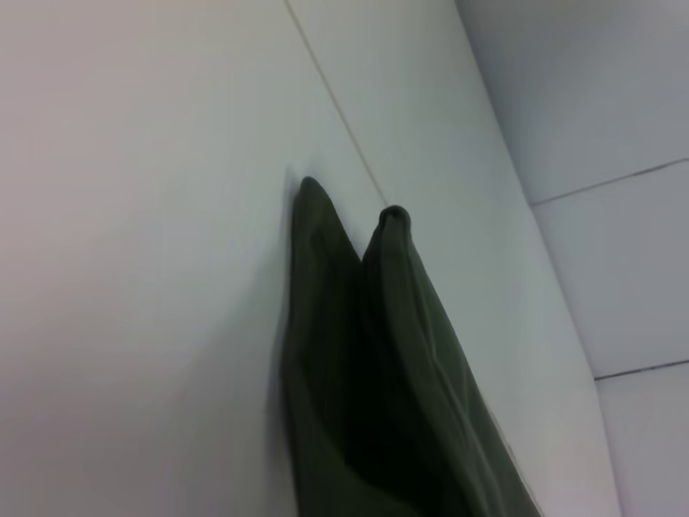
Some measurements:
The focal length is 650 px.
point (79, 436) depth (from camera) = 13.3cm
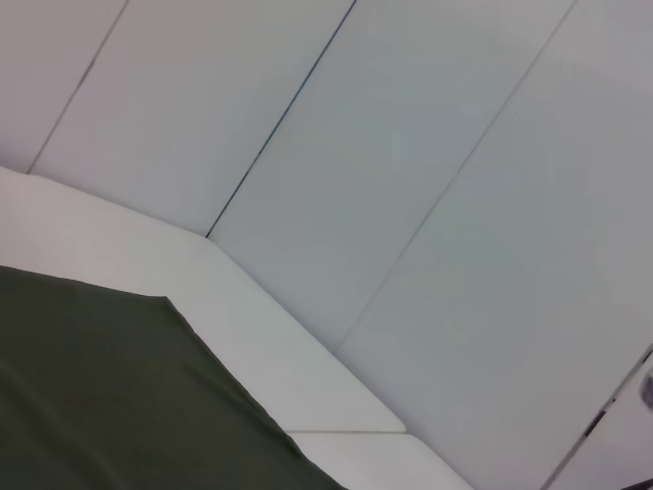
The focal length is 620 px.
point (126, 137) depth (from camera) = 102.0cm
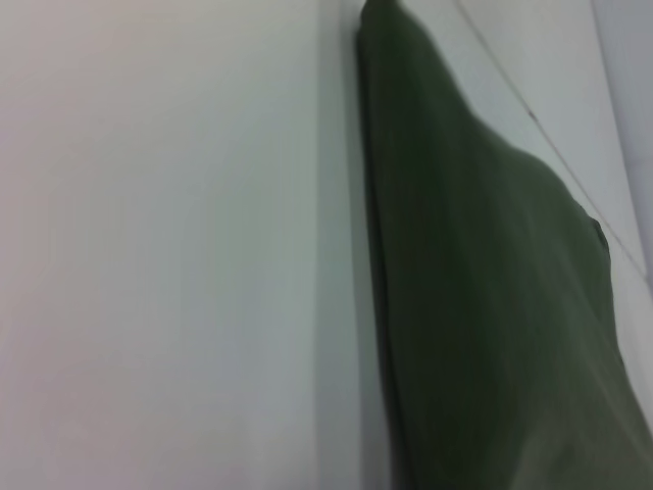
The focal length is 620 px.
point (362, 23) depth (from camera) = 28.0cm
